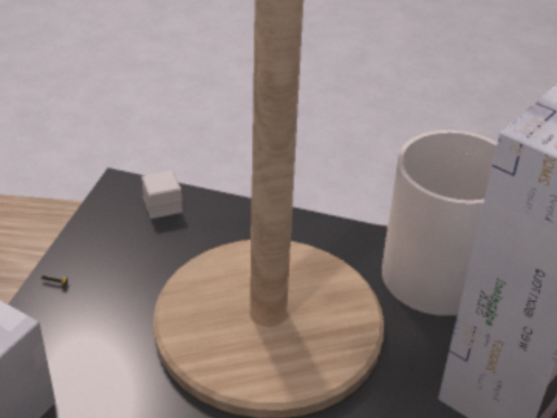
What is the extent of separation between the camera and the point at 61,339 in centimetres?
58.9

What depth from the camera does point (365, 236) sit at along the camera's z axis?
0.678m

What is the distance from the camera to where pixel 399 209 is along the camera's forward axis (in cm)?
59.0

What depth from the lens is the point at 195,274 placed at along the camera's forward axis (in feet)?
2.035

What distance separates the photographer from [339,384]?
551 millimetres

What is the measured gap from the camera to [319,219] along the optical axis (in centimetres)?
69.2
